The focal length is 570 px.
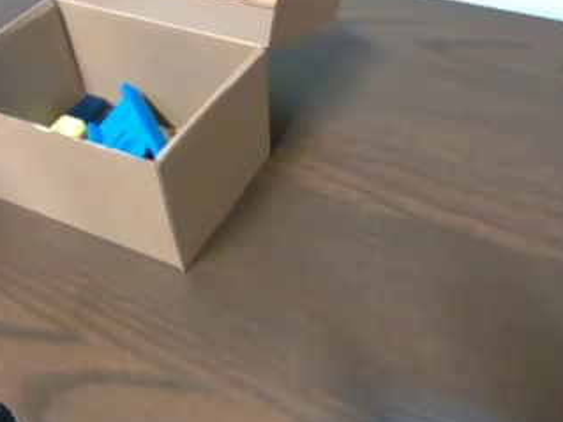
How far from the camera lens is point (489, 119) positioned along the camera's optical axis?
50.1 cm

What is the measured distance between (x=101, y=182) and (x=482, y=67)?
0.38 m

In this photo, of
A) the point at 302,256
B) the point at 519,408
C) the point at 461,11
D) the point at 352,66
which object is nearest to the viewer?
the point at 519,408

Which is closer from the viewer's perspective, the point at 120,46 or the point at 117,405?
the point at 117,405

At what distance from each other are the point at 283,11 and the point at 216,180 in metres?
0.14

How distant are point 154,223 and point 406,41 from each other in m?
0.36

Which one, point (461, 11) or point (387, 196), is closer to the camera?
point (387, 196)

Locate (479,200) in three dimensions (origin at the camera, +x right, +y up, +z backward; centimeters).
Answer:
(15.1, 0.8, -43.3)

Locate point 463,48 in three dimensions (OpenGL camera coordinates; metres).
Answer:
(0.184, 0.164, -0.581)

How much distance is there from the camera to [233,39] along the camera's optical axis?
414mm

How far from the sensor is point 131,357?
0.35m

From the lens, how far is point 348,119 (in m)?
0.51

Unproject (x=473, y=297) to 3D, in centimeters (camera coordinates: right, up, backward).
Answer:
(12.7, -5.7, -37.3)

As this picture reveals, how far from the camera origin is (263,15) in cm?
49.0

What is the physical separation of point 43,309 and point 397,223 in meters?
0.25

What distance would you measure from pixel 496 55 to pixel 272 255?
13.05 inches

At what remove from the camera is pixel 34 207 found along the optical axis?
0.43m

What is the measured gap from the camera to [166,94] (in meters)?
0.48

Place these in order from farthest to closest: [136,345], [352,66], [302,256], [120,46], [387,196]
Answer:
[352,66], [120,46], [387,196], [302,256], [136,345]

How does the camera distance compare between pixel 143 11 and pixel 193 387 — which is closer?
pixel 193 387

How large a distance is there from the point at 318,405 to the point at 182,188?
0.15 meters

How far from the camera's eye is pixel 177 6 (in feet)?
1.60

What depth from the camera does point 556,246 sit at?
40.1 centimetres
